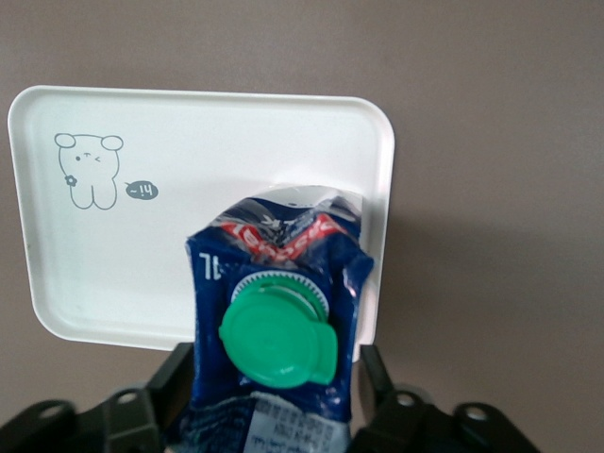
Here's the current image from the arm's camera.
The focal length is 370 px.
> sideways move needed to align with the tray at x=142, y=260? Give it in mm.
132 mm left
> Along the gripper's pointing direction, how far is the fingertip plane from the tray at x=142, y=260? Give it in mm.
Approximately 163 mm
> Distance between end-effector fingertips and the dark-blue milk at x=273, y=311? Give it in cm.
Approximately 6.1 cm
